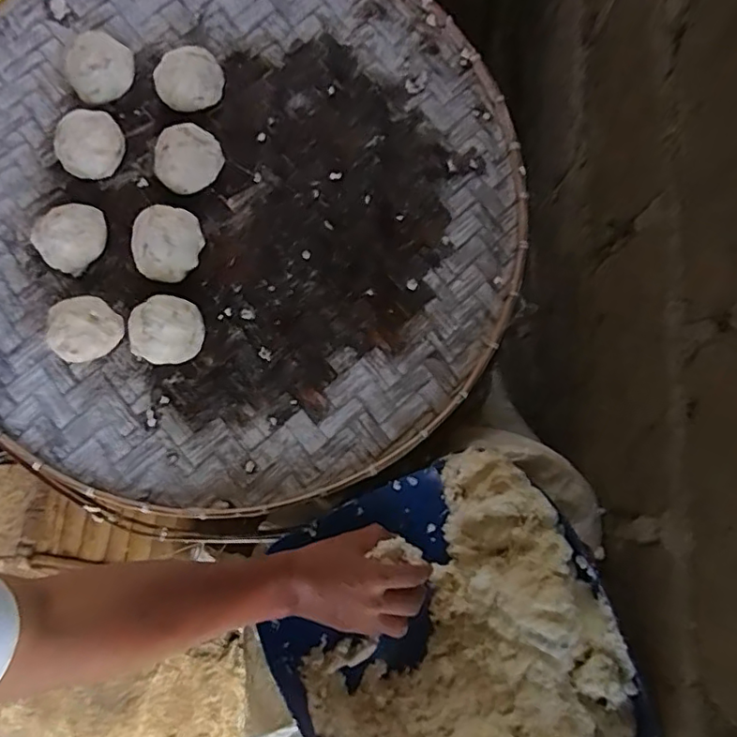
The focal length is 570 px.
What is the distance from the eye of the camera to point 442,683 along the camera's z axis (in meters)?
0.595

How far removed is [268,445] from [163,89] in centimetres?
44.3

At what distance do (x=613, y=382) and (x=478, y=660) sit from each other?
13.52 inches

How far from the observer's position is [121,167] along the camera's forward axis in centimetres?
65.8

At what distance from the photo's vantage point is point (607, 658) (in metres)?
0.529

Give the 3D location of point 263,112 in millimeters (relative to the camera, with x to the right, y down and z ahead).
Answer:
(-131, -314, 697)

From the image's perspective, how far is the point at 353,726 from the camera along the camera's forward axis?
54.6cm

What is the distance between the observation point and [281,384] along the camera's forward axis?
0.631 metres

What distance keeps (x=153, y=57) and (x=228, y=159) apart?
16.8 centimetres

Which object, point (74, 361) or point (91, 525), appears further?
point (91, 525)

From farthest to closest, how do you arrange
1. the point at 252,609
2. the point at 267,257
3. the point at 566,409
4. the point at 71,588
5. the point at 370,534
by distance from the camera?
the point at 566,409 → the point at 267,257 → the point at 370,534 → the point at 252,609 → the point at 71,588

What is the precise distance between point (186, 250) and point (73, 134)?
7.12 inches

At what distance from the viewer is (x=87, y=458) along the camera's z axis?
601 millimetres

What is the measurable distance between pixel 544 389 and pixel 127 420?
0.566 m

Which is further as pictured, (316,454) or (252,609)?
(316,454)

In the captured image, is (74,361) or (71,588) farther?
(74,361)

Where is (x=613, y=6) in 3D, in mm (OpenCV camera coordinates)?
(307, -455, 744)

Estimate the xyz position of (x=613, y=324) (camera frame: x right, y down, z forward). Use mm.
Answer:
(287, -50, 687)

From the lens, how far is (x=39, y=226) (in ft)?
1.942

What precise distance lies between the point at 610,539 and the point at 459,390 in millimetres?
230

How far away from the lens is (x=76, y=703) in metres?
1.129

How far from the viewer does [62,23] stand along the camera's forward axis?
689 millimetres

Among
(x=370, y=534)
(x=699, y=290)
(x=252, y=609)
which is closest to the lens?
(x=252, y=609)
